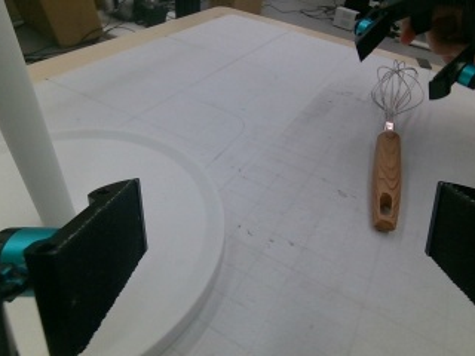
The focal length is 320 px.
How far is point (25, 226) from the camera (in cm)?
19.9
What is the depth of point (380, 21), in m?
0.285
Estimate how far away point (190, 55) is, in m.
0.451
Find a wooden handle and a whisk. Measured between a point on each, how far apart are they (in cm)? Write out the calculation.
Wooden handle: at (388, 166), depth ~ 27.7 cm
Whisk: at (397, 98), depth ~ 42.8 cm
Difference in the image plane ~ 12.2 cm
Depth difference = 42.8 - 27.7 = 15.1 cm
Straight-line distance = sqrt(difference in the image plane**2 + depth difference**2) = sqrt(12.2**2 + 15.1**2) = 19.4 cm
